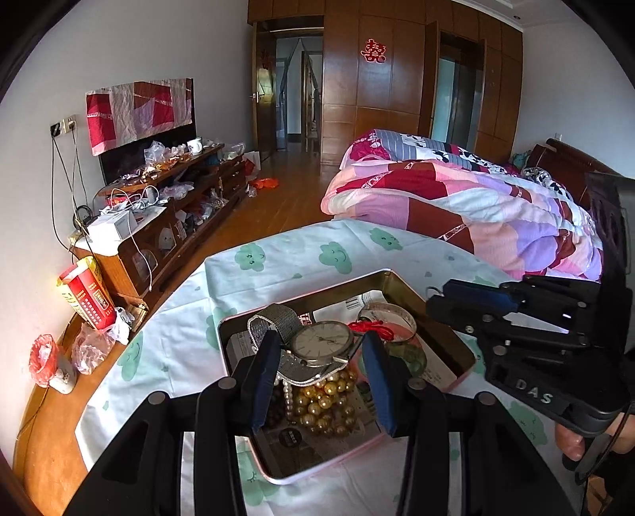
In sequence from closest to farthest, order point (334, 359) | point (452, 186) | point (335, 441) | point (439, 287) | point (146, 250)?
point (334, 359)
point (335, 441)
point (439, 287)
point (452, 186)
point (146, 250)

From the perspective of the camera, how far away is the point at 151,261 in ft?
3.170

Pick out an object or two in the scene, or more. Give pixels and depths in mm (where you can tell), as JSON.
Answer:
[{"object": "silver mesh-band watch", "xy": [324, 341]}, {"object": "metal tin", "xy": [397, 280], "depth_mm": 260}, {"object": "silver bangle", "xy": [391, 318]}]

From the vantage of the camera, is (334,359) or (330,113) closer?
(334,359)

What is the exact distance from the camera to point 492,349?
0.297ft

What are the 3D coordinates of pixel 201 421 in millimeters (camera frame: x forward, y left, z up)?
(55, 34, -43)

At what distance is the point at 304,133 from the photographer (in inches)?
155.63

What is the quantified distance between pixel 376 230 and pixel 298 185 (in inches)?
81.85

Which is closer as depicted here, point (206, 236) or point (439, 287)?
point (439, 287)

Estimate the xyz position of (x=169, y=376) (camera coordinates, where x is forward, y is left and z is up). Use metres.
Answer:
(0.188, 0.146, -0.100)

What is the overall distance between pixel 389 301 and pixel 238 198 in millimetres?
1887

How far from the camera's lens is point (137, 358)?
0.641ft

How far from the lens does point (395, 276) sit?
0.261m

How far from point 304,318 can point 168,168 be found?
1214mm

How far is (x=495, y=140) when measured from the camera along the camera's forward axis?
2130 millimetres

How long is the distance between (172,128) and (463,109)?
344.5 centimetres

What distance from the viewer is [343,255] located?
1.154 ft

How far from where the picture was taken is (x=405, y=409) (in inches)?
2.64
